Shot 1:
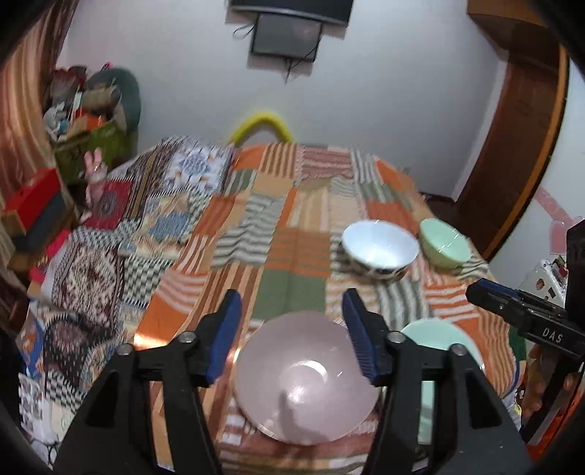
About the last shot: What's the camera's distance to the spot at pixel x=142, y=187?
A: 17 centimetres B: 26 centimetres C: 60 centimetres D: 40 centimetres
C
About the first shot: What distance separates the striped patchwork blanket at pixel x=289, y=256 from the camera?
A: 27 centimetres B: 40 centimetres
B
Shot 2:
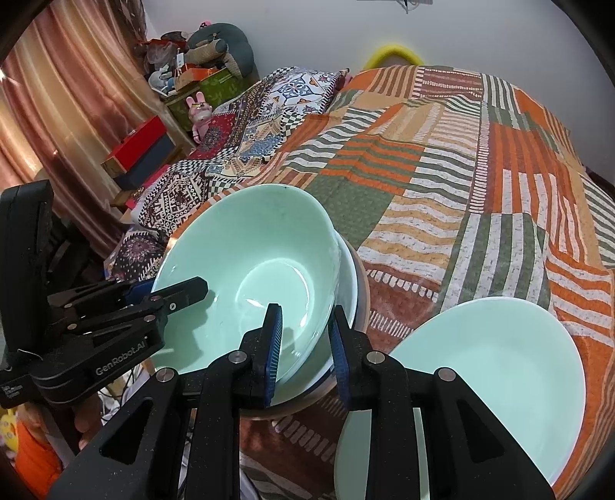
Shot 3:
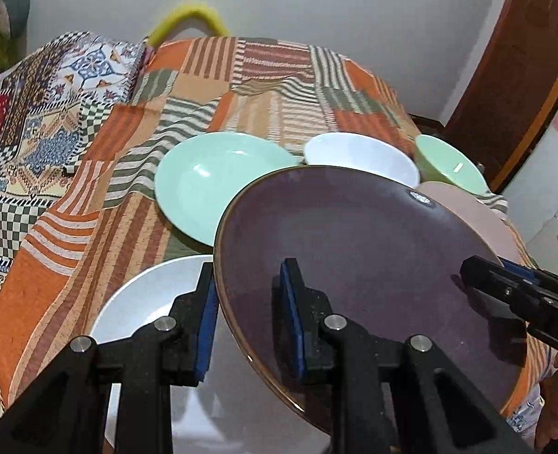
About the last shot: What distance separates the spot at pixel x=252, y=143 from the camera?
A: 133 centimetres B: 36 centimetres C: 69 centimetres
B
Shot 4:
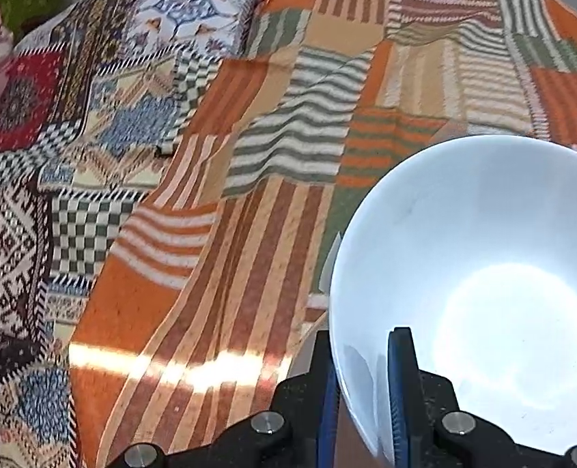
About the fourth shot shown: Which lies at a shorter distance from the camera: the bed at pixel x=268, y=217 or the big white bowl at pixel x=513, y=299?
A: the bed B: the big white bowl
B
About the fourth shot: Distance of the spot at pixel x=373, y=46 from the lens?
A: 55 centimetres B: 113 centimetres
A
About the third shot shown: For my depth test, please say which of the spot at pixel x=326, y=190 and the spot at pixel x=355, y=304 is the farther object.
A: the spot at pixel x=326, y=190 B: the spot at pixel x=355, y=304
A
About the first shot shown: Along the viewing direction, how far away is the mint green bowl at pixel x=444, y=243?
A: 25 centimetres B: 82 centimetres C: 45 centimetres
C
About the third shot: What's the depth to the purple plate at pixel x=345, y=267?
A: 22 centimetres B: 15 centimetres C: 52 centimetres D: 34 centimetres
B
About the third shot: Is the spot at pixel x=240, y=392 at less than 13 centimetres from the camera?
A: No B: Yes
A
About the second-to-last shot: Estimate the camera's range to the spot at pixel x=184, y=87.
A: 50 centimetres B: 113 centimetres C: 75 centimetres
A
